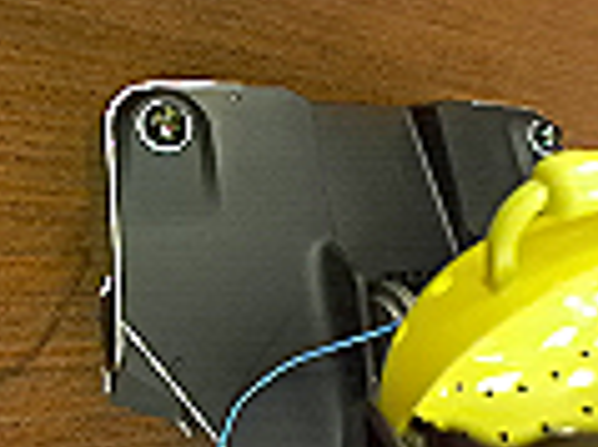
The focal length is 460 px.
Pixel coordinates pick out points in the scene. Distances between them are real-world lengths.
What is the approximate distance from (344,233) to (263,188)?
11.9 cm

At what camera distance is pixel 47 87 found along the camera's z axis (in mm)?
558

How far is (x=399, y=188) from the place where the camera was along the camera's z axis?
609 mm

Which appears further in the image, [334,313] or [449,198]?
[449,198]

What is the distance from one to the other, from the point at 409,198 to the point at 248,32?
35.4 centimetres

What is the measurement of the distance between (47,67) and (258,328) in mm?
422

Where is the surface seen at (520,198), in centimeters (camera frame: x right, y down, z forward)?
(6.3, -0.7, 13.0)

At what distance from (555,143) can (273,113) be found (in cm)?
43.0

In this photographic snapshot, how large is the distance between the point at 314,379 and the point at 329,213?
0.178 m

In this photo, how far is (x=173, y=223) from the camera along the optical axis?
1.494ft

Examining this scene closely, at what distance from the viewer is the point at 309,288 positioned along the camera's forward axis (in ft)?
1.572

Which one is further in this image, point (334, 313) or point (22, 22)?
point (22, 22)

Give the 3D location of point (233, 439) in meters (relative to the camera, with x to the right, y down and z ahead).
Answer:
(-0.061, 0.203, 0.426)

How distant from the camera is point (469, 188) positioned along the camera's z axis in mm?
607

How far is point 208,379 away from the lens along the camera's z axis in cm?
42.1

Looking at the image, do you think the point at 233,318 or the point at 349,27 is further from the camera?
the point at 349,27

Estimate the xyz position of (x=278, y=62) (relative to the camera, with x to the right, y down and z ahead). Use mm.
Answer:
(-30, -242, 687)

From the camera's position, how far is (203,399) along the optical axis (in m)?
0.414

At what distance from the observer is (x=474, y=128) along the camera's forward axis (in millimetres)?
643

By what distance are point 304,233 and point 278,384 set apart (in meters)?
0.157

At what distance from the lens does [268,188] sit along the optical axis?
1.637 feet
